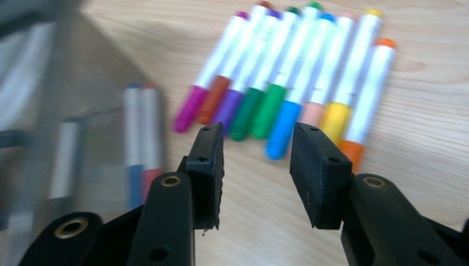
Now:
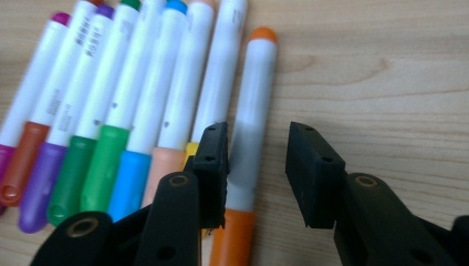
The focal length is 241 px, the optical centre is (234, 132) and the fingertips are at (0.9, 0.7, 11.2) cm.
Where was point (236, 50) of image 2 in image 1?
[367, 50]
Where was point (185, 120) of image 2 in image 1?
[328, 87]
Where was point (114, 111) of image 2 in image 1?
[280, 76]
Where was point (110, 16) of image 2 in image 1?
[279, 18]
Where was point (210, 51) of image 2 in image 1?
[350, 49]
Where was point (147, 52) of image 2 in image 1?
[306, 44]
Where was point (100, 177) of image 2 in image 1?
[266, 114]
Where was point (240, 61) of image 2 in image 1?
[369, 58]
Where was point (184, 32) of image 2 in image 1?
[332, 35]
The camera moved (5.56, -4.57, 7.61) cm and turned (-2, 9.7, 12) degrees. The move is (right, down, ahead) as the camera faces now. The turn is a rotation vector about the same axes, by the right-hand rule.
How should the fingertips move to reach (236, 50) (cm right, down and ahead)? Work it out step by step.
In image 1: (367, 50)
Lens distortion: small
Without the rotation = (367, 50) rotated by (2, -9.7, -12) degrees = (300, 26)
Shift in x = 300 - 236 = 64 px
Pixels from centre = 300 - 234 = 66 px
Depth = (focal length × move right - pixels from centre × move ahead) / shift = (241 × 5.56 - 66 × 7.61) / 64 = (1339.96 - 502.26) / 64 = 837.7 / 64 = 13.1 cm
Right of the camera = (x - centre x) × depth / focal length = (236 - 234) × 13.1 / 241 = 0.1 cm
Down from the camera = (y - centre y) × depth / focal length = (50 - 132) × 13.1 / 241 = -4.5 cm
Offset = (right, down, depth) - fingertips = (0.1, -4.5, 13.1) - (0.9, 0.7, 11.2) = (-0.8, -5.2, 1.9) cm
Between the fingers? no
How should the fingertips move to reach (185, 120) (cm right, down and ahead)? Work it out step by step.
In image 1: (328, 87)
Lens distortion: small
Without the rotation = (328, 87) rotated by (2, -9.7, -12) degrees = (273, 67)
Shift in x = 273 - 185 = 88 px
Pixels from centre = 273 - 234 = 39 px
Depth = (focal length × move right - pixels from centre × move ahead) / shift = (241 × 5.56 - 39 × 7.61) / 88 = (1339.96 - 296.79) / 88 = 1043.17 / 88 = 11.9 cm
Right of the camera = (x - centre x) × depth / focal length = (185 - 234) × 11.9 / 241 = -2.4 cm
Down from the camera = (y - centre y) × depth / focal length = (120 - 132) × 11.9 / 241 = -0.6 cm
Offset = (right, down, depth) - fingertips = (-2.4, -0.6, 11.9) - (0.9, 0.7, 11.2) = (-3.3, -1.3, 0.7) cm
Between the fingers? maybe
